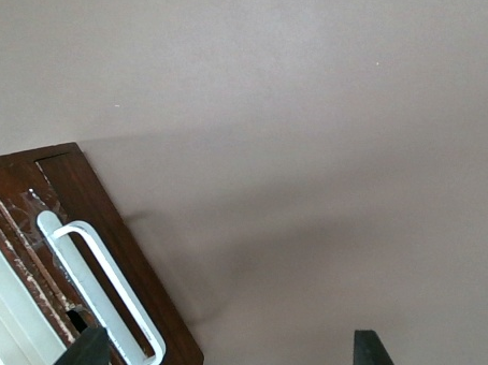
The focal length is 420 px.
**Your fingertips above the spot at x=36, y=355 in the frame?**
yes

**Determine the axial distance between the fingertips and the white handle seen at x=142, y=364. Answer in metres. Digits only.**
0.234

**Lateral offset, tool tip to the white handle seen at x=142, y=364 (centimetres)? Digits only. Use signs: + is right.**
-10.5

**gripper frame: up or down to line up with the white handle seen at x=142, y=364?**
down

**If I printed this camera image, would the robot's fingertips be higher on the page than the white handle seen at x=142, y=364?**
yes

